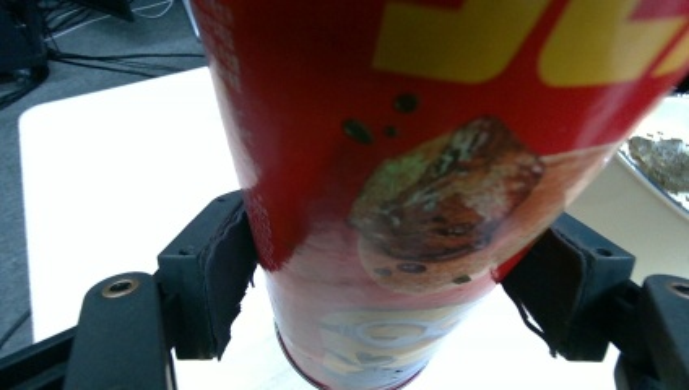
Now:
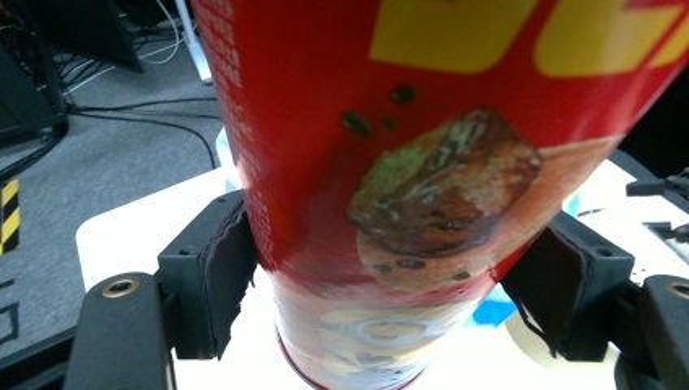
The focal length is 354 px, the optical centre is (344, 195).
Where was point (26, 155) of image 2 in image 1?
[0, 96]
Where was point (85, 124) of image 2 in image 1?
[67, 71]
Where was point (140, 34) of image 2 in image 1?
out of view
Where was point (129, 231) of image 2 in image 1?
[86, 119]
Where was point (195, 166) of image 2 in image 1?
hidden
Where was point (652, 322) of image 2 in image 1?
on the gripper
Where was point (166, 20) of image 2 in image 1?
out of view
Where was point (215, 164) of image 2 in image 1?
hidden
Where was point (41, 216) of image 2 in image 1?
[10, 160]
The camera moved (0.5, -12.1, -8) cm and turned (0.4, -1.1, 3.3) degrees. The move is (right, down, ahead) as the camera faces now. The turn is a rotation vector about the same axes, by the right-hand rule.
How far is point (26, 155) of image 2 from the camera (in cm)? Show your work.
Same point in image 1: (0, 96)
Lens distortion: small
Corrected for the turn = (0, 96) rotated by (-0.4, 1.1, -3.3) degrees = (9, 120)
Parallax in y = 120 - 155 = -35 px
Pixels from centre = 120 - 195 = -75 px
Depth = (focal length · move down - pixels from centre · move ahead) / parallax = (354 · (-12.1) - (-75) · (-8)) / (-35) = (-4283.4 - 600) / (-35) = -4883.4 / (-35) = 139.5 cm
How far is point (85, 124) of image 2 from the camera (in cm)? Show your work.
Same point in image 1: (67, 71)
Lens distortion: small
Corrected for the turn = (67, 71) rotated by (-0.4, 1.1, -3.3) degrees = (72, 91)
Parallax in y = 91 - 124 = -33 px
Pixels from centre = 91 - 195 = -104 px
Depth = (focal length · move down - pixels from centre · move ahead) / parallax = (354 · (-12.1) - (-104) · (-8)) / (-33) = (-4283.4 - 832) / (-33) = -5115.4 / (-33) = 155.0 cm
